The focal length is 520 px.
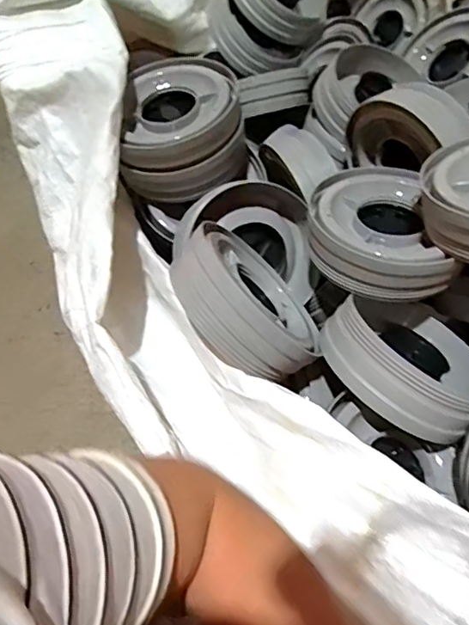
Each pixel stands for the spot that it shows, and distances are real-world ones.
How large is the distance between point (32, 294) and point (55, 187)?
1.846ft

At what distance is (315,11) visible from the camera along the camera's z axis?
2.957 ft

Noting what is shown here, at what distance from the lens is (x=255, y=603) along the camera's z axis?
0.275m

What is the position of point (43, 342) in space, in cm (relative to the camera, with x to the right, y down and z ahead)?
(-39.2, 6.2, 106.7)

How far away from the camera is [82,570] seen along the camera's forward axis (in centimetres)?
19.7

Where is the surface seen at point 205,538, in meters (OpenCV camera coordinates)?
(-0.016, 0.124, 0.285)

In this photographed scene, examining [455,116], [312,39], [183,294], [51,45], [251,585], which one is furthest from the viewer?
[312,39]

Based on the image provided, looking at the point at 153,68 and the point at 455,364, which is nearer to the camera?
the point at 455,364

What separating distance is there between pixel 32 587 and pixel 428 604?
0.305 meters

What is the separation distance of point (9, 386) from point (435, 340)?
807 mm

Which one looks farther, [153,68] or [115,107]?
[153,68]

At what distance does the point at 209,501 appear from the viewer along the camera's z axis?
295 mm

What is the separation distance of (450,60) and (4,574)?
2.811 feet

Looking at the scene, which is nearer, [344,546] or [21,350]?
[344,546]

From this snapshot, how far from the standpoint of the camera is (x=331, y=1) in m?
1.008

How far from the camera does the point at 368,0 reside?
3.376 ft

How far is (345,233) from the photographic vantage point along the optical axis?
51.5 cm

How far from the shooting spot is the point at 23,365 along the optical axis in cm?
103.6

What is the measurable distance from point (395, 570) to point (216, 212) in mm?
393

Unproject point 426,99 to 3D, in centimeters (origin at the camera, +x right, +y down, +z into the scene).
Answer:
(19.7, -21.9, 54.5)

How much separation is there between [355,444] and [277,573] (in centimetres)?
13.6

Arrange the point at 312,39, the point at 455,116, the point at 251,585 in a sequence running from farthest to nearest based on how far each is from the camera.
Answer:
the point at 312,39 > the point at 455,116 > the point at 251,585

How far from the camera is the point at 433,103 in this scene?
1.777 feet
